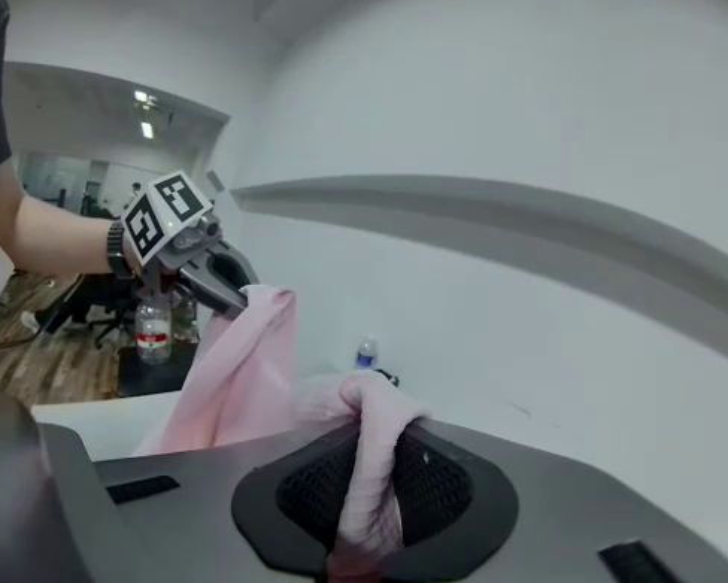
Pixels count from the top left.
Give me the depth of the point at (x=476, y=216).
About 586 millimetres.

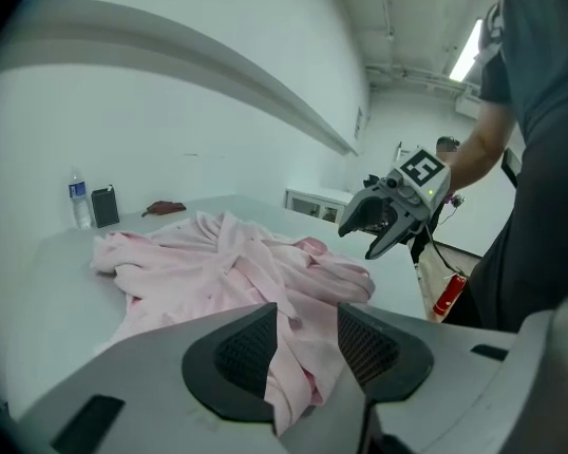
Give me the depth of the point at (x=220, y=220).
About 517 millimetres.

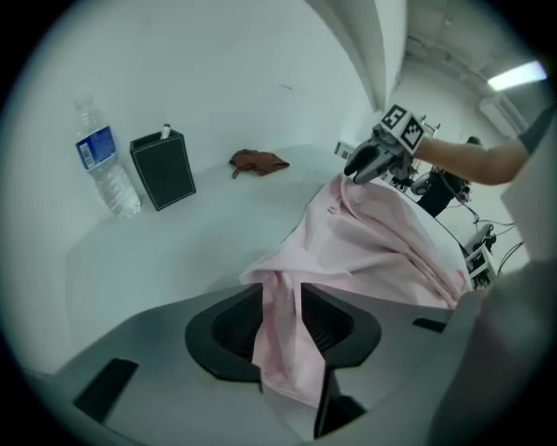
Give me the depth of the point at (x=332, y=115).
About 664 millimetres.

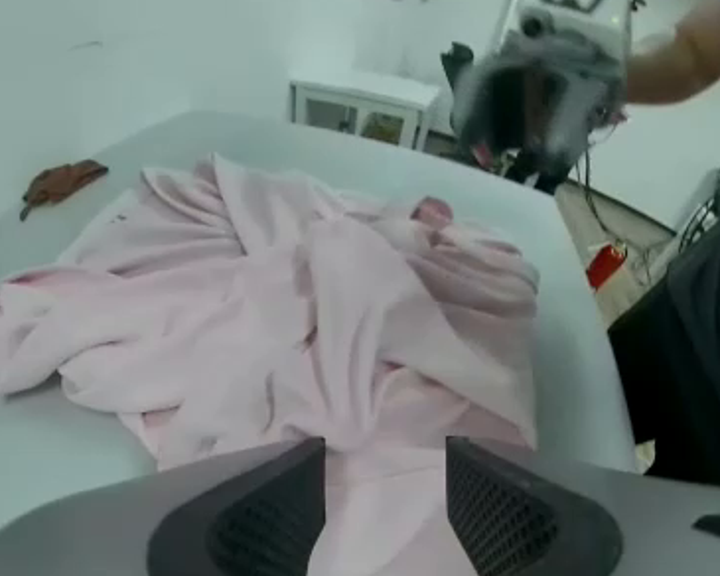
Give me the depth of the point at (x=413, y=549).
About 151 millimetres.

